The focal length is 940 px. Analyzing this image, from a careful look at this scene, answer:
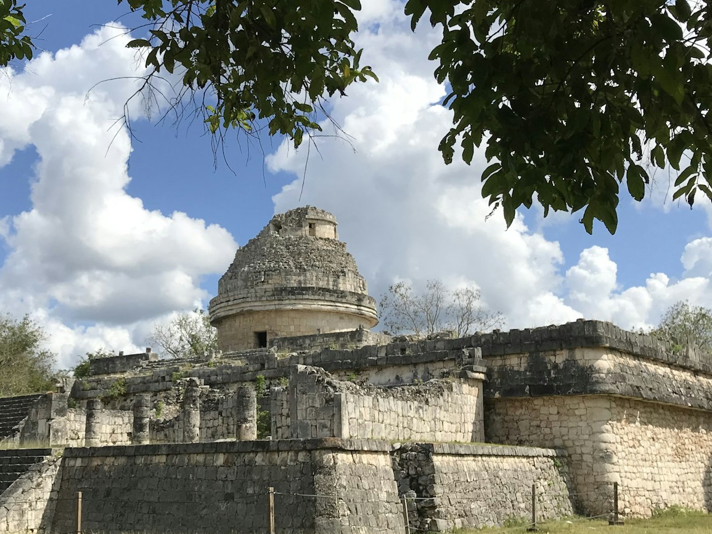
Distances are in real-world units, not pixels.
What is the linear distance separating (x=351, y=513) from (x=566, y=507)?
5499 millimetres

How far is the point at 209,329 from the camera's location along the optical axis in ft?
130

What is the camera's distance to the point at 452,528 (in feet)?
45.1

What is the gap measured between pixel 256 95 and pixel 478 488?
10255 mm

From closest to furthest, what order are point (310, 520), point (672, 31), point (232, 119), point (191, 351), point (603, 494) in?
point (672, 31)
point (232, 119)
point (310, 520)
point (603, 494)
point (191, 351)

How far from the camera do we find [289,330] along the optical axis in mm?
26751

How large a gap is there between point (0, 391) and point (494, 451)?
28743mm

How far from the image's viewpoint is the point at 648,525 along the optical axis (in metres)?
16.0

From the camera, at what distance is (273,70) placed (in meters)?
5.52

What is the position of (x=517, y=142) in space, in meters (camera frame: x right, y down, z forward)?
(0.71, -0.55, 4.20)

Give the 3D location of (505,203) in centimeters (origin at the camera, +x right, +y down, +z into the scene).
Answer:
(72, -31, 466)

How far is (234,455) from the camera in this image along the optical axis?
13.7 m

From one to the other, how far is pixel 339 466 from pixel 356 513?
2.20 feet

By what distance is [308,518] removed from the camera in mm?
12518

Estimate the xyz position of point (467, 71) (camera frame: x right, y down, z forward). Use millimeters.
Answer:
(491, -867, 4203)

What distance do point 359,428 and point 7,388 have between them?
2866 cm

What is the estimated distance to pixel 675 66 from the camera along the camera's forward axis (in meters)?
3.66

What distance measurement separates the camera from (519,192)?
15.0 feet

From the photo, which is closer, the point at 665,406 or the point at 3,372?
the point at 665,406

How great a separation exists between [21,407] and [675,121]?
21.4 meters

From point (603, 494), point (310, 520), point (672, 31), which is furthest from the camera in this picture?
point (603, 494)

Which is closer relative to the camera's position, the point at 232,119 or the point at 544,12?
the point at 544,12

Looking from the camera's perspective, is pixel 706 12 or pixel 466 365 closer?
pixel 706 12
